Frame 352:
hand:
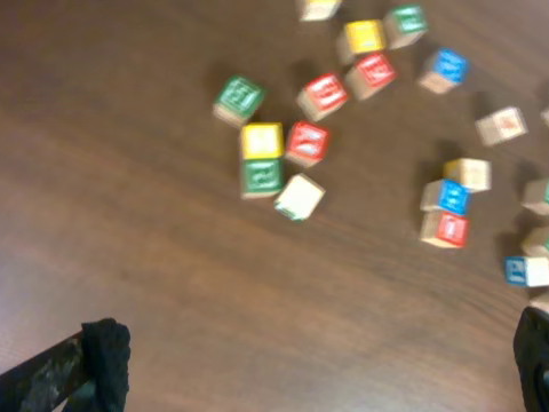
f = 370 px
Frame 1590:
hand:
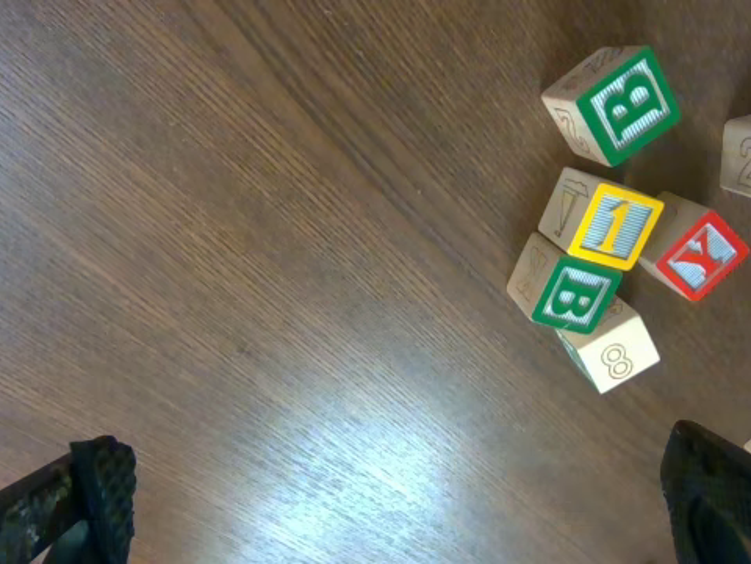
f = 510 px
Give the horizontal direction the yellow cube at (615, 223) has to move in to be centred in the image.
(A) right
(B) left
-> (B)
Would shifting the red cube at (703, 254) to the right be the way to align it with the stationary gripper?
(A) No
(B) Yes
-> (A)
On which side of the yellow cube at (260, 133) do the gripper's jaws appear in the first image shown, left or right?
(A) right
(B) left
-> (A)
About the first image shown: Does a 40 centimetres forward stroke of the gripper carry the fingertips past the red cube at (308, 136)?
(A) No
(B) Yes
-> (B)
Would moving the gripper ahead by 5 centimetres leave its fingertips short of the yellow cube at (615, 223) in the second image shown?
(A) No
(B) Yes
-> (B)
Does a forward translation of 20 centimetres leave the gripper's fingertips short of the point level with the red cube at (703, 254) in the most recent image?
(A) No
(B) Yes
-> (A)
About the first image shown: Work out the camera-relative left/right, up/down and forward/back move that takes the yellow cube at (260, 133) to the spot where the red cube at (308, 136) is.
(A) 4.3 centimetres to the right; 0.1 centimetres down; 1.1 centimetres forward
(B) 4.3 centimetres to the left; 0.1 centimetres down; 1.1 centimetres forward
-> (A)
